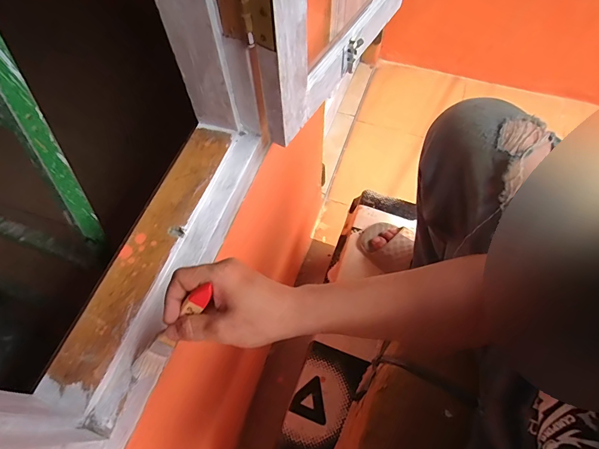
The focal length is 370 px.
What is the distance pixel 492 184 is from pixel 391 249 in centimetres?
37.9

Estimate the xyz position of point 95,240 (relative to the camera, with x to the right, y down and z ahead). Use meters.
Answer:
(-0.346, 0.028, 0.630)

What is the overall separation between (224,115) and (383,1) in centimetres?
32.9

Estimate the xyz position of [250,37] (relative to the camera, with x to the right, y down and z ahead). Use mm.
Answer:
(-52, -198, 392)

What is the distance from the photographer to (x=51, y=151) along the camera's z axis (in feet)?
1.722

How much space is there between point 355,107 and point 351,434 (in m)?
1.292

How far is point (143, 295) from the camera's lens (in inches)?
16.28

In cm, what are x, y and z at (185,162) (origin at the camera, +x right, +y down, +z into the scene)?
(-15.3, -8.4, 49.8)

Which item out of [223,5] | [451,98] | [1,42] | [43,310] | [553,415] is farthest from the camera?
[451,98]

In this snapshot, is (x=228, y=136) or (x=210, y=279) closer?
(x=210, y=279)

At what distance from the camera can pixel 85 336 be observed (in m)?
0.394

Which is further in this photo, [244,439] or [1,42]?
[244,439]

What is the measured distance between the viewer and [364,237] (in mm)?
815

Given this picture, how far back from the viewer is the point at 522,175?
369mm

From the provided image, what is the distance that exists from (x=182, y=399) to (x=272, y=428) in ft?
1.438

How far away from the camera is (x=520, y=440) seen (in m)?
0.349

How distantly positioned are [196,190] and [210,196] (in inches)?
0.71

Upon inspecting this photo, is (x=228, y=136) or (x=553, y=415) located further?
(x=228, y=136)

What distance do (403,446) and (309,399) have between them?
26.4cm

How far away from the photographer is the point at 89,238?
2.030 feet

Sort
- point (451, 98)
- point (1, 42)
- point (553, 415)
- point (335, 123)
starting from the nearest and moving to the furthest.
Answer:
point (553, 415)
point (1, 42)
point (335, 123)
point (451, 98)

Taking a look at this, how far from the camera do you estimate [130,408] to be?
376 mm

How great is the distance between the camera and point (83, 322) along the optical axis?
0.402 meters
